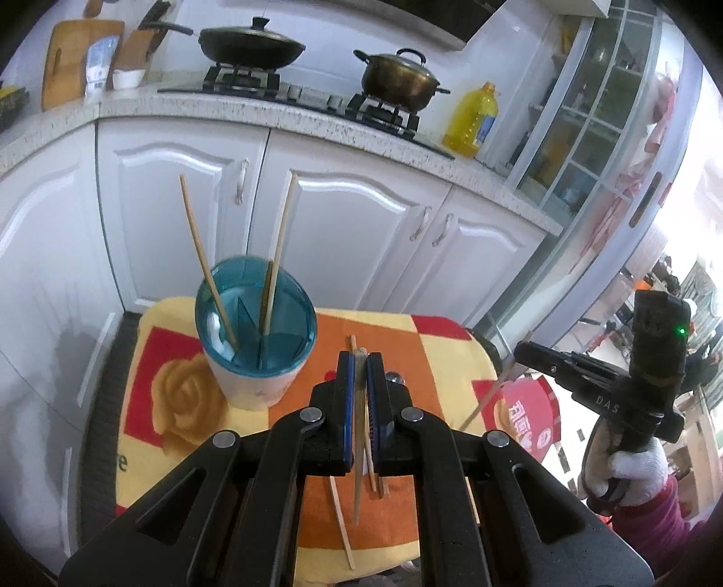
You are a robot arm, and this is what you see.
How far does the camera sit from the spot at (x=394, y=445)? 0.068m
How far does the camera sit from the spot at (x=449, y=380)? 0.442m
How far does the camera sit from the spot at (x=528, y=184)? 0.929m
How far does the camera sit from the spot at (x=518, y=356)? 0.208m
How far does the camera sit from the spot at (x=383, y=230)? 0.698m
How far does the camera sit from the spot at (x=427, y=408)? 0.387m
